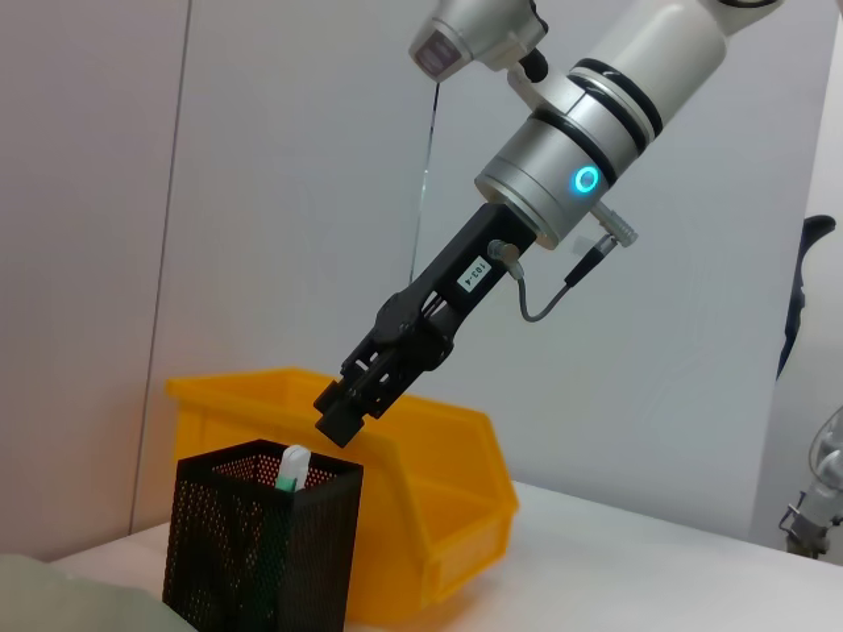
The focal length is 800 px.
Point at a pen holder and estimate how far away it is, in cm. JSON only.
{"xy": [264, 547], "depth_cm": 38.9}
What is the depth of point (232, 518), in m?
0.397
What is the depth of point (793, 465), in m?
2.400
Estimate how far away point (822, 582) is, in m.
0.696
